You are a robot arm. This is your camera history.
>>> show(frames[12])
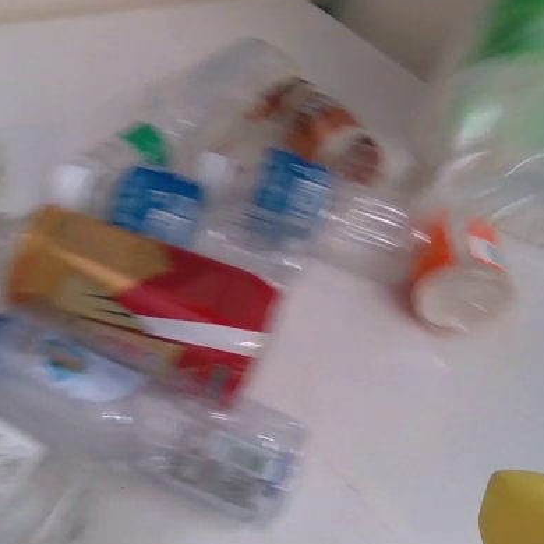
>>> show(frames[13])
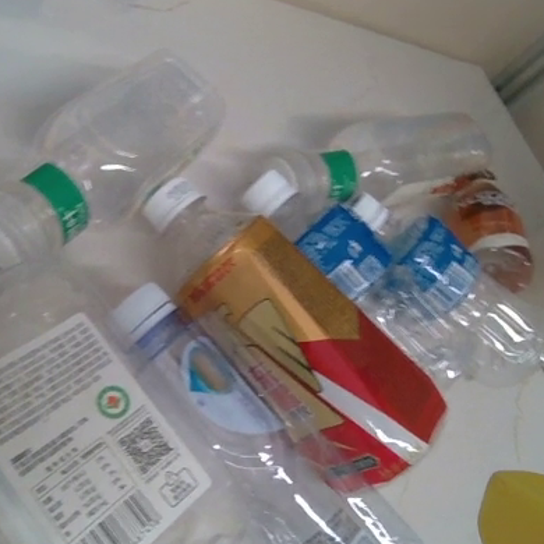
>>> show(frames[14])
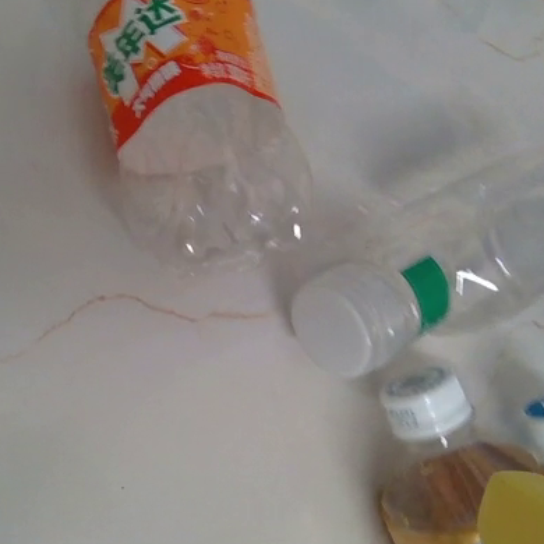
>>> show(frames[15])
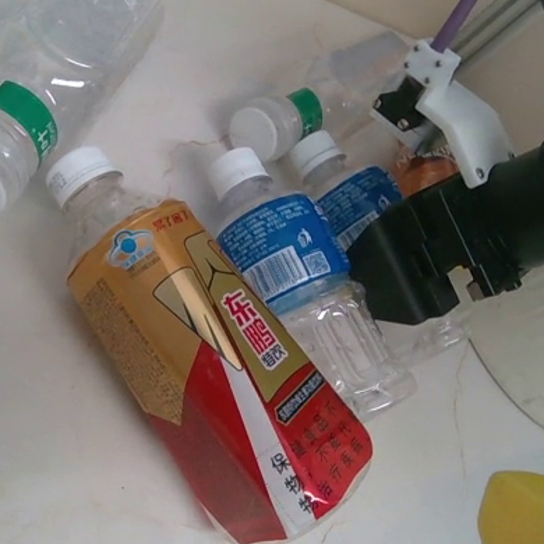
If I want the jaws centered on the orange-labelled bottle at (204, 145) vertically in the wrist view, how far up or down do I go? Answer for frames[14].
0.043 meters up relative to the gripper axis.
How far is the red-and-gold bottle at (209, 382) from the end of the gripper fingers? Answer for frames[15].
Estimated at 0.113 meters.
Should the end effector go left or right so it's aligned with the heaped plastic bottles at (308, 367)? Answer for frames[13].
I'm going with right.
